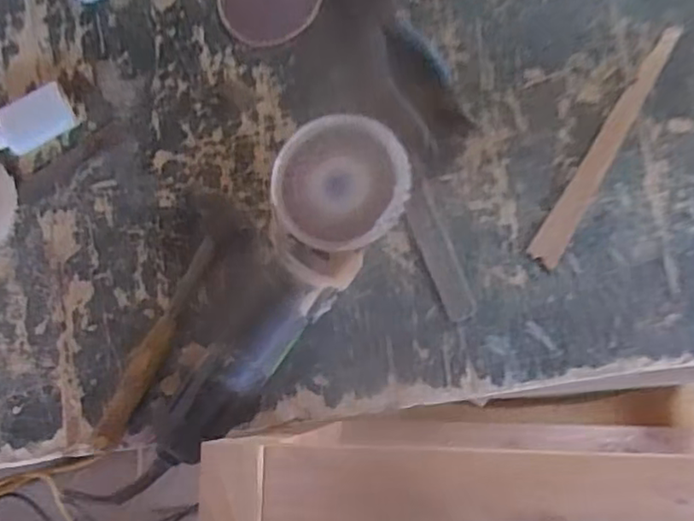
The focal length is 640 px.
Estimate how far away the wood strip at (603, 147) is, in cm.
52.1
